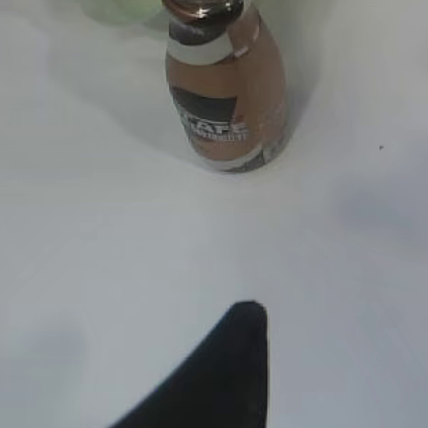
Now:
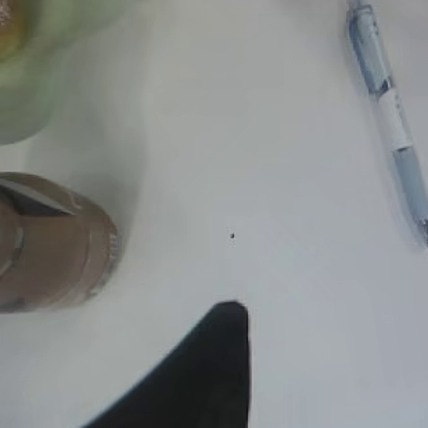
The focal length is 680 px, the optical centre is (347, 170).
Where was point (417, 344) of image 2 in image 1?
out of view
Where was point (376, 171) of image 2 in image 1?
out of view
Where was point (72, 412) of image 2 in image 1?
[220, 259]
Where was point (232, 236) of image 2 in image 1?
[380, 147]
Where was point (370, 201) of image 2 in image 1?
out of view
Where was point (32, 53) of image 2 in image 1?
out of view
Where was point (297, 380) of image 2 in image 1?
[421, 275]
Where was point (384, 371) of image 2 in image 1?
out of view
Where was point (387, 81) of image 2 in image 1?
out of view
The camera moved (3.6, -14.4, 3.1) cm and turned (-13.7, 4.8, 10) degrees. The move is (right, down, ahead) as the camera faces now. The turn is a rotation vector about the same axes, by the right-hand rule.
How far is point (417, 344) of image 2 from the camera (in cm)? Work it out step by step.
Match in image 1: out of view, so can't triangulate
Depth by eye: about 35.4 cm
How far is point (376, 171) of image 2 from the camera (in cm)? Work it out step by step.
Match in image 1: out of view, so can't triangulate
Depth by eye: about 36.9 cm
